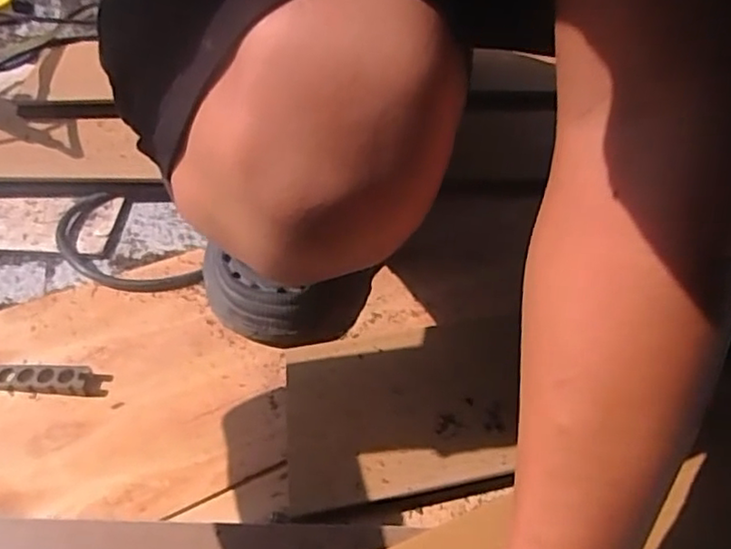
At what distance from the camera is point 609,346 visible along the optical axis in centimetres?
22.8

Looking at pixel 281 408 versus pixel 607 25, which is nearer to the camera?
pixel 607 25

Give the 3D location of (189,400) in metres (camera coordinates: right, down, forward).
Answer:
(-0.160, 0.114, 0.562)

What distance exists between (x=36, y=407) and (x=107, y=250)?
7.27 inches

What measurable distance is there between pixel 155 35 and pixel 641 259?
0.880 ft

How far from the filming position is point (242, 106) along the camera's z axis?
0.225 meters

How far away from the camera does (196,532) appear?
0.468 m

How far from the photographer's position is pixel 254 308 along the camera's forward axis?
1.912ft

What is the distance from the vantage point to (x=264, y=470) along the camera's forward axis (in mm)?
513

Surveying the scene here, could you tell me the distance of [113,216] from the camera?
0.689m

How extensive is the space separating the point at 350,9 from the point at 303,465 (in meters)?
0.378

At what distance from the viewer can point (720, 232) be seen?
0.207 metres

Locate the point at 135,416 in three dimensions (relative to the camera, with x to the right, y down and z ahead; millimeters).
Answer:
(-203, 125, 549)

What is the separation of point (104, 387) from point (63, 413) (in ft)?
0.127

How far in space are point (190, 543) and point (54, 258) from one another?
0.348 metres

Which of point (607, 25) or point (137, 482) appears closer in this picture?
point (607, 25)

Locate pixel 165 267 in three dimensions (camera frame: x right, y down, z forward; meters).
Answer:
(-0.212, -0.008, 0.654)

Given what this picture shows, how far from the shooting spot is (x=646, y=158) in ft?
0.704

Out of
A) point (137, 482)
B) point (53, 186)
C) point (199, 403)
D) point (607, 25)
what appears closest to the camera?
point (607, 25)

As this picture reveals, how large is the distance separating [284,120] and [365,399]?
35.2 cm

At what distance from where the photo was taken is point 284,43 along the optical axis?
0.717ft

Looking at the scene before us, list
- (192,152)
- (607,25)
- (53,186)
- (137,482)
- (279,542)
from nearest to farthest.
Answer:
1. (607,25)
2. (192,152)
3. (279,542)
4. (137,482)
5. (53,186)

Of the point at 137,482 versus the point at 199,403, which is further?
the point at 199,403
